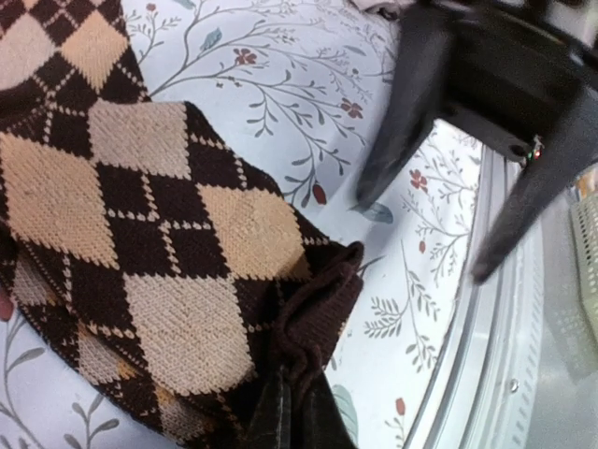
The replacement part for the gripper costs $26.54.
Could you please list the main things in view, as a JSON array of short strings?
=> ["brown and beige argyle knit fabric", "white surface with a floral pattern", "black gripper fingers", "white perforated object"]
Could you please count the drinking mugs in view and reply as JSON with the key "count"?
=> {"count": 0}
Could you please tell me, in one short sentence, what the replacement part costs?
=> The replacement part costs $26.54.
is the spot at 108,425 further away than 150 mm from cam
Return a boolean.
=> false
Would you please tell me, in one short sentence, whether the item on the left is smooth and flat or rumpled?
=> It is rumpled, with visible folds.
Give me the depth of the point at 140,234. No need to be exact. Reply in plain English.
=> I'd say 88 mm.
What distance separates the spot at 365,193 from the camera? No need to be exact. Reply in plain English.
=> 108 mm or so.
